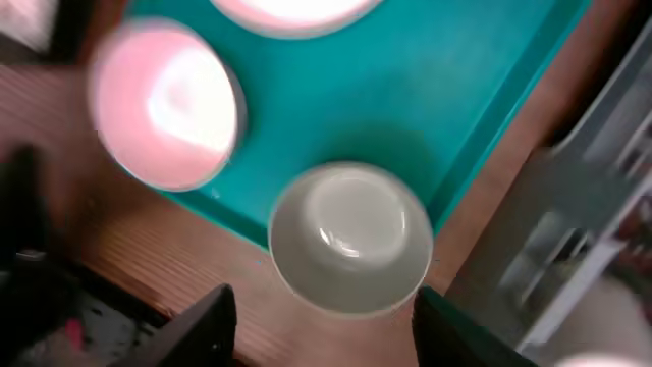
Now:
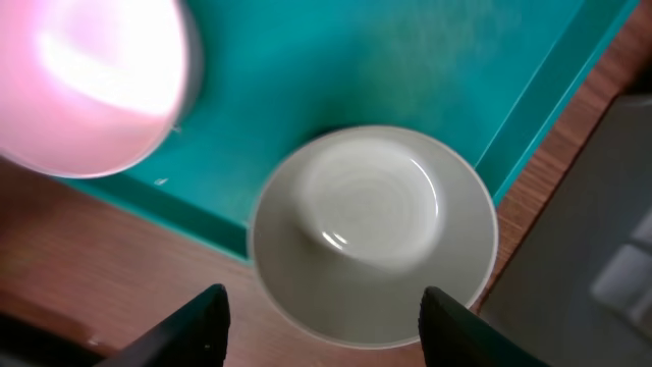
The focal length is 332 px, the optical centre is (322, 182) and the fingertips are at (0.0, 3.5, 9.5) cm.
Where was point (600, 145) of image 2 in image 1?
[523, 185]
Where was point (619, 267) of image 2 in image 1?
[514, 268]
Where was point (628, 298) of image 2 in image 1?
[520, 287]
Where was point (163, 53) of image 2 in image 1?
[223, 113]
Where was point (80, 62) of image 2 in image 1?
[174, 117]
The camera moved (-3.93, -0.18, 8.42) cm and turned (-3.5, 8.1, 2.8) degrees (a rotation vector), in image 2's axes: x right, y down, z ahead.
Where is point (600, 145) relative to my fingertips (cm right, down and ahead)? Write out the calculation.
In image 1: (523, 185)
Lens distortion: small
With the camera's turn undone = (523, 185) rotated by (3.5, -8.1, -2.8) degrees = (463, 157)
Shift in x = 463 - 600 = -137 px
Pixels from centre = 463 - 322 = 141 px
Depth = (focal length * move right - pixels from centre * move ahead) / shift = (332 * (-3.93) - 141 * 8.42) / (-137) = (-1304.76 - 1187.22) / (-137) = -2491.98 / (-137) = 18.2 cm
Right of the camera ~ 15.4 cm
Down from the camera ~ -2.1 cm
Offset = (right, down, depth) - fingertips = (15.4, -2.1, 18.2) - (0.0, 3.5, 9.5) = (15.4, -5.6, 8.7) cm
Would closing now pinch that exact spot? no
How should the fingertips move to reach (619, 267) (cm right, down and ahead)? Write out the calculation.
In image 1: (514, 268)
Lens distortion: small
With the camera's turn undone = (514, 268) rotated by (3.5, -8.1, -2.8) degrees = (457, 234)
Shift in x = 457 - 619 = -162 px
Pixels from centre = 457 - 322 = 135 px
Depth = (focal length * move right - pixels from centre * move ahead) / shift = (332 * (-3.93) - 135 * 8.42) / (-162) = (-1304.76 - 1136.7) / (-162) = -2441.46 / (-162) = 15.1 cm
Right of the camera ~ 13.7 cm
Down from the camera ~ 3.9 cm
Offset = (right, down, depth) - fingertips = (13.7, 3.9, 15.1) - (0.0, 3.5, 9.5) = (13.7, 0.4, 5.6) cm
Would closing now pinch that exact spot? no
